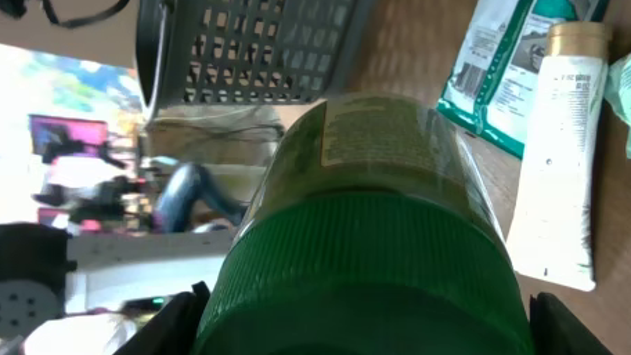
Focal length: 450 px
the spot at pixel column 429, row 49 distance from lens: 53.2 centimeters
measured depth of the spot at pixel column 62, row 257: 43.4 centimeters
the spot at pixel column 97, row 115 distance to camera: 264.0 centimeters
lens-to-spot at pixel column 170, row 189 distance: 207.4 centimeters
